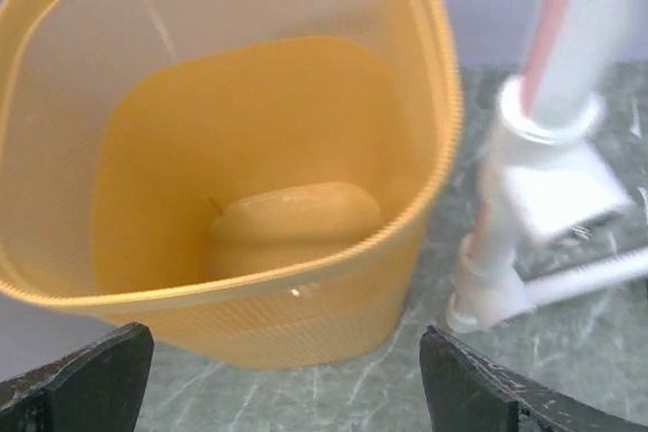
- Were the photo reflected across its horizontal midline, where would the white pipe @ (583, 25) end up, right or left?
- right
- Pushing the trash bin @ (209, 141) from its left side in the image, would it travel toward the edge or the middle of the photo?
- the middle
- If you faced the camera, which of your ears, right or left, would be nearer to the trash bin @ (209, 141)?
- right
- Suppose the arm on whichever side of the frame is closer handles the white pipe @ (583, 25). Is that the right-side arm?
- yes
